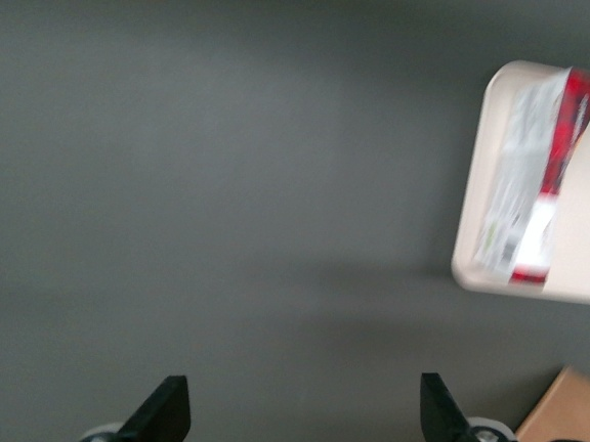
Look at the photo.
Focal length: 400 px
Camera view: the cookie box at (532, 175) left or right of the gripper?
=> Right
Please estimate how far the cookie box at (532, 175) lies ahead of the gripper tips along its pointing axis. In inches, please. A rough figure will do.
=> 10 inches
